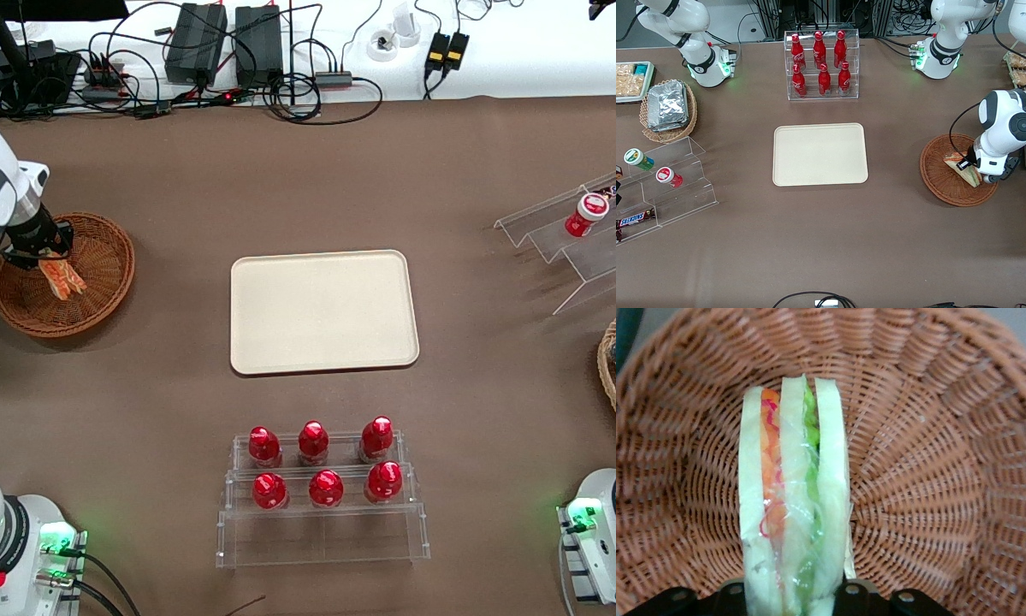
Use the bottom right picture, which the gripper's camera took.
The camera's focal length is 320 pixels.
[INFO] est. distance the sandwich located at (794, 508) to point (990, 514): 15.6 centimetres
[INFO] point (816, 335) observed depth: 18.8 centimetres
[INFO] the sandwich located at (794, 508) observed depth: 11.8 centimetres
